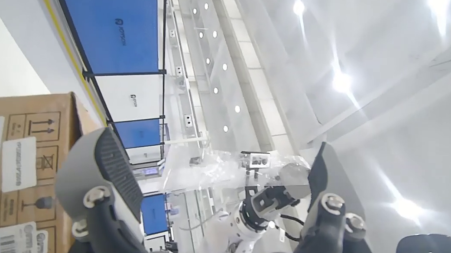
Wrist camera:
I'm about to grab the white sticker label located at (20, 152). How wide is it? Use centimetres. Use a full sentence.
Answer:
To fit around the white sticker label located at (20, 152), the fingers should spread 3.2 centimetres.
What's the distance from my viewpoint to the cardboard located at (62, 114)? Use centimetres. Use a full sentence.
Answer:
The cardboard located at (62, 114) lies at roughly 21.4 centimetres from the camera.
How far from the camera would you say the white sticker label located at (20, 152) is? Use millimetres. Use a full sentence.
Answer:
The depth of the white sticker label located at (20, 152) is 191 millimetres.
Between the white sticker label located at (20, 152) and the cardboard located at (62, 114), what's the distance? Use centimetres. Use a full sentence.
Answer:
A string stretched from the white sticker label located at (20, 152) to the cardboard located at (62, 114) would measure 5.2 centimetres.
